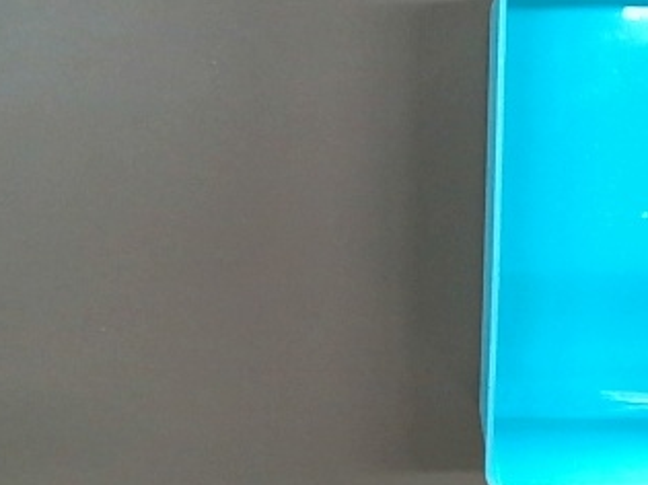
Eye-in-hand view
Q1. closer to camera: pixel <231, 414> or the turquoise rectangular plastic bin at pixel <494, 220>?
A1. The turquoise rectangular plastic bin at pixel <494, 220>

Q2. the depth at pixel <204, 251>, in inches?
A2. ~22.3 inches

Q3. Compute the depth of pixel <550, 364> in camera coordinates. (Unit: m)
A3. ~0.565 metres

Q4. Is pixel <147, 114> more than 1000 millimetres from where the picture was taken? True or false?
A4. False

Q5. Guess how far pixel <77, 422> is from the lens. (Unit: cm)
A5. ~59.3 centimetres

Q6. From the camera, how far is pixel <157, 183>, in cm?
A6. ~56.1 centimetres

